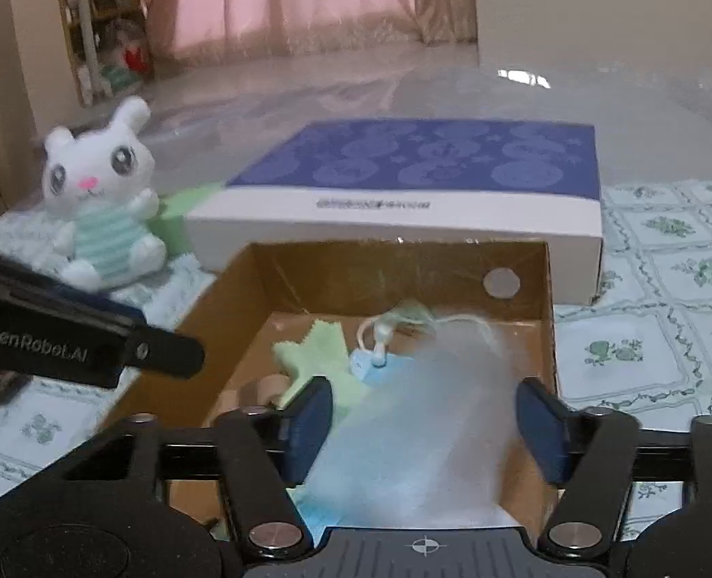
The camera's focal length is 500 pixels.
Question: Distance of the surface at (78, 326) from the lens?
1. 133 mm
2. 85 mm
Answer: 1.

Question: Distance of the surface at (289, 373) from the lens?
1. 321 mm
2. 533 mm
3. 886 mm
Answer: 1.

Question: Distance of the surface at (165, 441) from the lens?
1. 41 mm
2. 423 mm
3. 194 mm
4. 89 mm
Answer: 4.

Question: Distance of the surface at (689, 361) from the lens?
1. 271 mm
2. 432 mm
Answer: 1.

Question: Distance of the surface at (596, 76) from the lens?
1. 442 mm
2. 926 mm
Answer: 2.

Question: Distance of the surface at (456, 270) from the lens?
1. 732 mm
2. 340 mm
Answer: 2.

